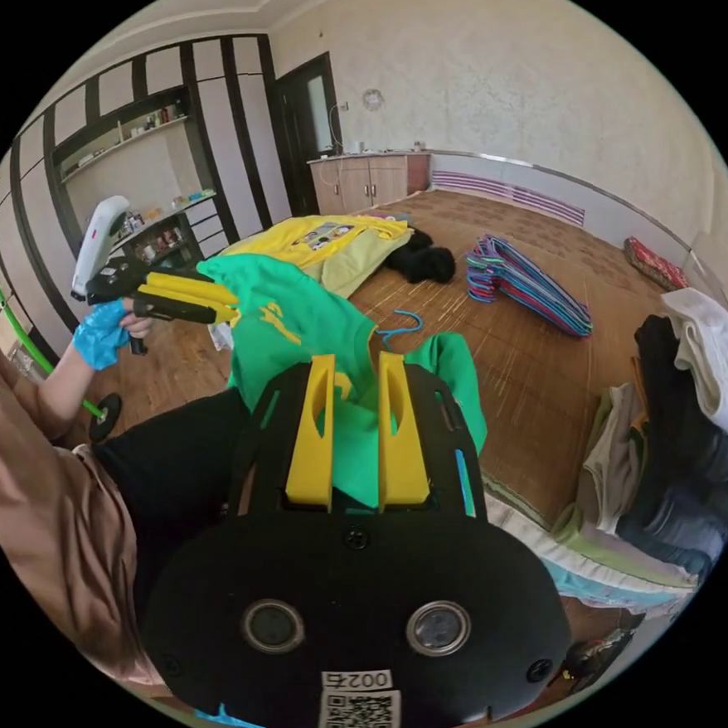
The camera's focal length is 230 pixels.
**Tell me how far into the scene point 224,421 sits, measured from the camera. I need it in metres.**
0.32 m

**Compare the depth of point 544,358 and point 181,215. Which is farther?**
point 181,215

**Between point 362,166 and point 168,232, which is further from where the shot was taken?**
point 168,232

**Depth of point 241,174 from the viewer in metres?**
2.07 m

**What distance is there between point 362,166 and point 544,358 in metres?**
2.07 m

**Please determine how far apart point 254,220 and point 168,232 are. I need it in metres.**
1.17 m

